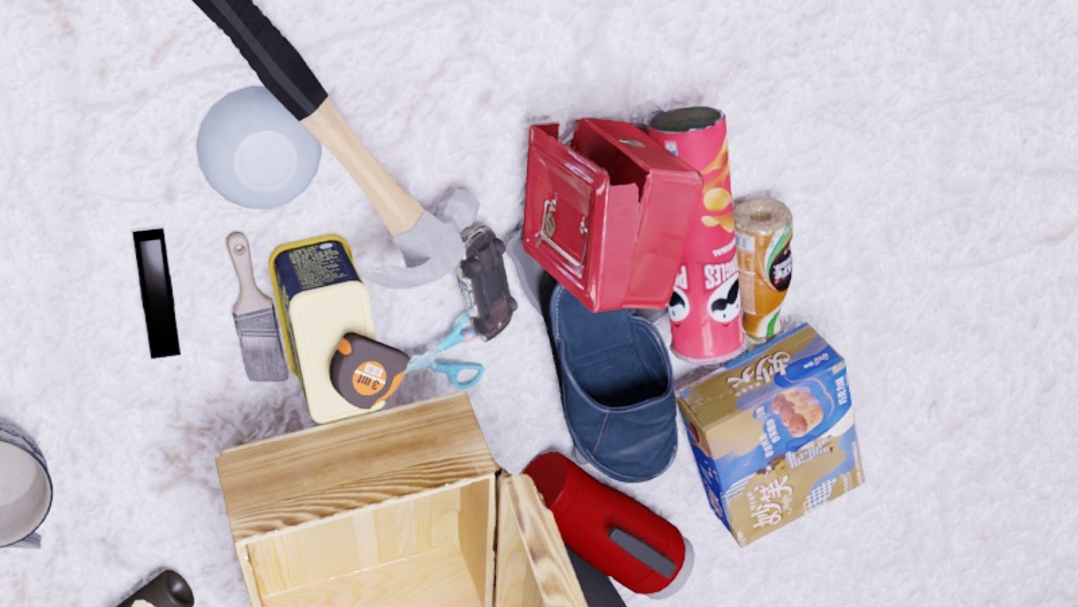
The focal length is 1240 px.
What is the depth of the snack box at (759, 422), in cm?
127.1
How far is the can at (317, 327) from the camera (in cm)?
108.5
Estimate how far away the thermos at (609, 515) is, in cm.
127.1
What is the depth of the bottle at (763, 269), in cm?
120.9
